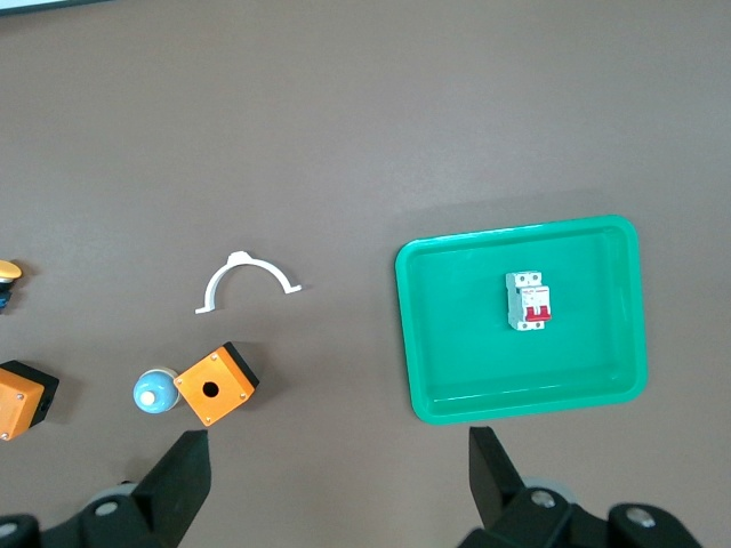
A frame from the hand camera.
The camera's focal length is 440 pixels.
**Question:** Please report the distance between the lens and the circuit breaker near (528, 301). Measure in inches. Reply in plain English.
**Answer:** Relative to the camera, the circuit breaker near (528, 301) sits at a depth of 22.3 inches.

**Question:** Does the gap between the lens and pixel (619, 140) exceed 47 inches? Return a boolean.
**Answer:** False

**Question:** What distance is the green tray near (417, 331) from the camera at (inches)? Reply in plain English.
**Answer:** The distance between the lens and the green tray near (417, 331) is 24.5 inches.

